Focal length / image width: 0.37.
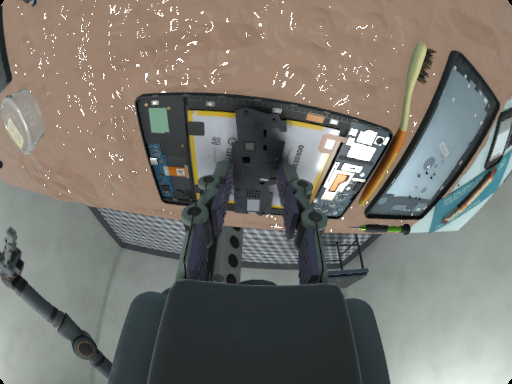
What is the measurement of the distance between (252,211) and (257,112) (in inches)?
4.11

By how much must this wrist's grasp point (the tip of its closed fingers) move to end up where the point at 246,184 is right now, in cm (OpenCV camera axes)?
(-0.8, -0.2, 2.4)

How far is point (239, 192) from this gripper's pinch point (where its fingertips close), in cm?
3.6

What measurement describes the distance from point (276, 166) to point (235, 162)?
3.2cm

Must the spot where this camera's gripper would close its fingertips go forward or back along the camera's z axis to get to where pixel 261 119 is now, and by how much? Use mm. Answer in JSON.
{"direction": "back", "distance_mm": 20}

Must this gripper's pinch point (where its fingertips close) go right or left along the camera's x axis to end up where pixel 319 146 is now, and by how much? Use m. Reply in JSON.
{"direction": "right", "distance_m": 0.050}

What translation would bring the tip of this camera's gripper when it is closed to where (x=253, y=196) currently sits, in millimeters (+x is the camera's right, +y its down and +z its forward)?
(-2, 8, 36)

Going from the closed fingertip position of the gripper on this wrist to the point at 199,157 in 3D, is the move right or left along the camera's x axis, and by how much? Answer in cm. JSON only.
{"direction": "left", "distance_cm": 4.6}

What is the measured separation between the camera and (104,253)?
1.662m

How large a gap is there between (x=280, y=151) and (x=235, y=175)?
43 millimetres

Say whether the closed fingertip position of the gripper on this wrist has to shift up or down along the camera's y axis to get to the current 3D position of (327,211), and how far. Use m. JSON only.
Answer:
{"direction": "down", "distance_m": 0.026}

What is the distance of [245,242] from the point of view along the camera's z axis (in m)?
1.846

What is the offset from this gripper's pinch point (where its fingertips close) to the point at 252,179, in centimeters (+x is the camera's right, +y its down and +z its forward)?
(-0.2, -0.6, 1.9)

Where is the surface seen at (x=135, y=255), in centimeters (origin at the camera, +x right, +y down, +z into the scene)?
(-154.9, 81.6, 202.1)

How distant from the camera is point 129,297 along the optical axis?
1.647 metres

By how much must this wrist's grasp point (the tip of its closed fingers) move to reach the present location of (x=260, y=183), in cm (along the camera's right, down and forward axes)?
(0.4, -0.3, 2.6)

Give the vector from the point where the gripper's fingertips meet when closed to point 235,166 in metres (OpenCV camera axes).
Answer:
(-0.016, -0.016, 0.010)

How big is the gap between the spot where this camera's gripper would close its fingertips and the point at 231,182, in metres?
0.019

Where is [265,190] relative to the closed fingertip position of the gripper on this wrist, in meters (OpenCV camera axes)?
(0.009, 0.003, 0.030)

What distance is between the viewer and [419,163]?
0.492ft
